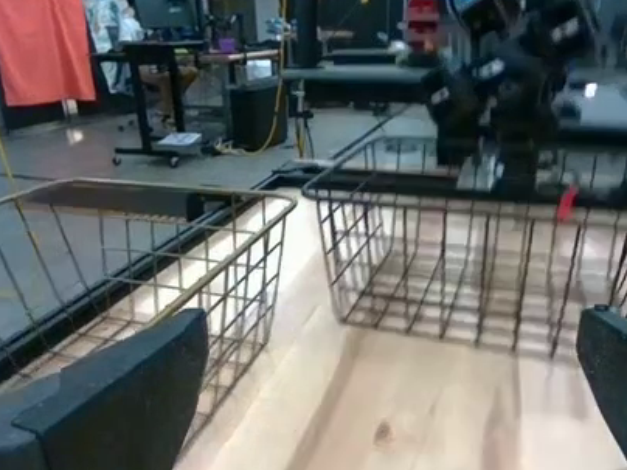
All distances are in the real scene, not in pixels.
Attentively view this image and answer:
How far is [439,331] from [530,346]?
0.234 feet

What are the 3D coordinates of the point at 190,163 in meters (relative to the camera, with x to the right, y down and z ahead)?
(-1.008, -0.587, 4.240)

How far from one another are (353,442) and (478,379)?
0.11 m

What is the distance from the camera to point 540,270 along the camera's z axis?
1.648ft

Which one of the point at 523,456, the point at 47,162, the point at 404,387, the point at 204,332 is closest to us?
the point at 204,332

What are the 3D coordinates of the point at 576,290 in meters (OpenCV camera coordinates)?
(0.251, 0.053, 0.461)

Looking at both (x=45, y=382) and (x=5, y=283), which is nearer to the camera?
(x=45, y=382)

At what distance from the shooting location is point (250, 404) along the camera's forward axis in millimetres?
342

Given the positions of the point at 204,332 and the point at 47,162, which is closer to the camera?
the point at 204,332

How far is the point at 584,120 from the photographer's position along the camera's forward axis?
0.98m

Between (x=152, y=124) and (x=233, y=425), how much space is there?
4840mm

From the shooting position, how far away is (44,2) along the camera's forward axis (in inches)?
180.20

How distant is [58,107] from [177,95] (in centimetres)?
138.0

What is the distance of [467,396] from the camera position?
33.6 centimetres

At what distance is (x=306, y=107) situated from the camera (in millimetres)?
1193

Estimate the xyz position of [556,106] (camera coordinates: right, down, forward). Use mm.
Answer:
(315, -167, 630)

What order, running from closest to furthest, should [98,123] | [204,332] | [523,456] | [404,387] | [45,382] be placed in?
[45,382]
[204,332]
[523,456]
[404,387]
[98,123]

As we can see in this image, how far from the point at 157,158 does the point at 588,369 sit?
15.092ft

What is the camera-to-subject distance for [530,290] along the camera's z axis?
463 millimetres

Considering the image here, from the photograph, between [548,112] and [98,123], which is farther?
[98,123]

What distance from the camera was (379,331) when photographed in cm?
41.6

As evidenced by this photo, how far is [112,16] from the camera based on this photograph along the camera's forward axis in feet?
15.72

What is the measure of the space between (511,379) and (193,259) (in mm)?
351
